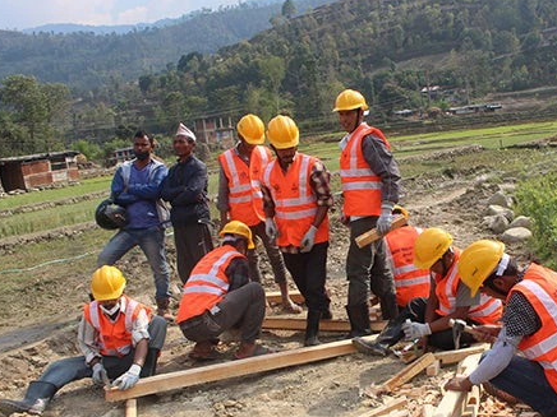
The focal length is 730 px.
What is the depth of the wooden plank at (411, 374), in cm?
524.2
